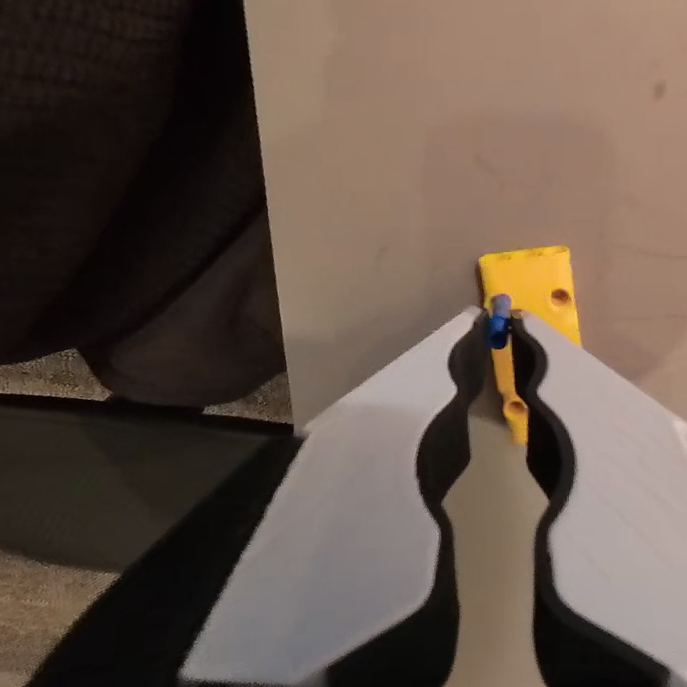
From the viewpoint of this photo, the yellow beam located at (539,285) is 15.9 centimetres away.
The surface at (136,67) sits 17.5 centimetres from the camera.
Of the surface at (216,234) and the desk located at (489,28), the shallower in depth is the desk located at (489,28).
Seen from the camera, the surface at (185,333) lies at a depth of 29.5 centimetres.
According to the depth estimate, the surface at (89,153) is 18.8 centimetres from the camera.
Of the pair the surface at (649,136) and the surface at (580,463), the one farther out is the surface at (649,136).
